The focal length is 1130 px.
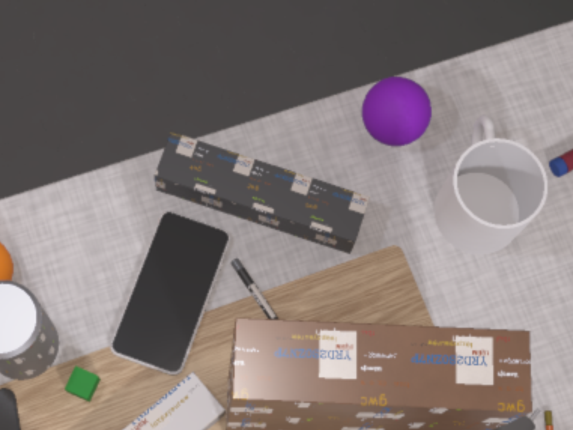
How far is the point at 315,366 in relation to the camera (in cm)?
77.1

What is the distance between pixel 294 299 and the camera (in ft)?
3.487

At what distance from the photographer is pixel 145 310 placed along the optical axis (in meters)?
1.042

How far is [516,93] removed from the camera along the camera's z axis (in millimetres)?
1142

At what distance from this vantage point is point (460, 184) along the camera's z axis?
110.5 cm

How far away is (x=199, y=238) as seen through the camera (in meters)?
1.065

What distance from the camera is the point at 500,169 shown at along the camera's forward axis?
1.089 m

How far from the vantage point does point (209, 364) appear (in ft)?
3.410

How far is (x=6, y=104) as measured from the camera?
203.4cm
